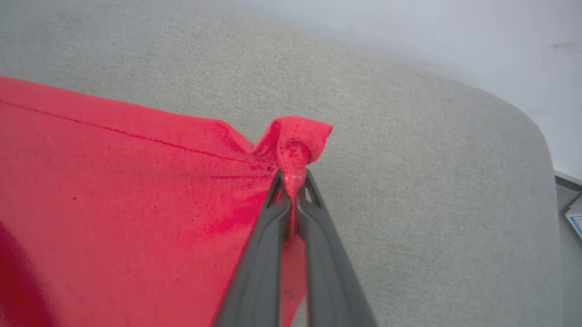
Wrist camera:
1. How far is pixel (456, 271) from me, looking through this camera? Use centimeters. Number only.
21.7
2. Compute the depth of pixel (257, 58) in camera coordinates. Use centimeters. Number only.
28.7
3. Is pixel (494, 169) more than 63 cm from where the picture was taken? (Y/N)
N
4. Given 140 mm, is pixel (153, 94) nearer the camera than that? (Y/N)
N
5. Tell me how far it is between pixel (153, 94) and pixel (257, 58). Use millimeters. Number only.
133
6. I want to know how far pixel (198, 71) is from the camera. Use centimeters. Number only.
26.8
